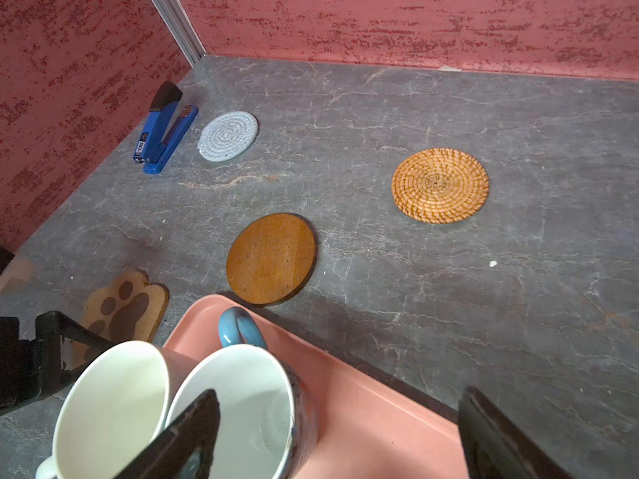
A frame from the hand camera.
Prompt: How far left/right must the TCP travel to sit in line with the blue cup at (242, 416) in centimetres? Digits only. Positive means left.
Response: 7.6

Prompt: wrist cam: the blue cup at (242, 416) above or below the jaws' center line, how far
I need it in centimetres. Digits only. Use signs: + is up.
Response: -14.0

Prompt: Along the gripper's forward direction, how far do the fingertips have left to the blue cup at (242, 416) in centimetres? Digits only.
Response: 9.2

